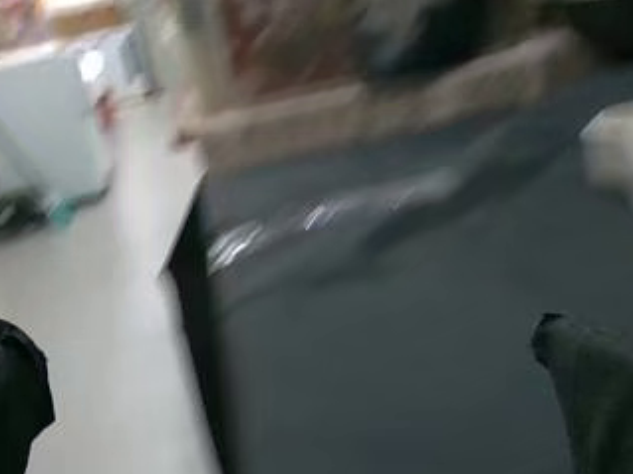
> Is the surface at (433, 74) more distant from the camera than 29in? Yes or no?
yes
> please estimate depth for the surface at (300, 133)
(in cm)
108.1cm
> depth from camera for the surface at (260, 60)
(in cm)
109.9cm
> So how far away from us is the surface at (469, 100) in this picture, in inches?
43.7in
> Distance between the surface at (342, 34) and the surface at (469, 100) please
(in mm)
191mm
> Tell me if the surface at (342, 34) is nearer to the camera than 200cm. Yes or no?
yes
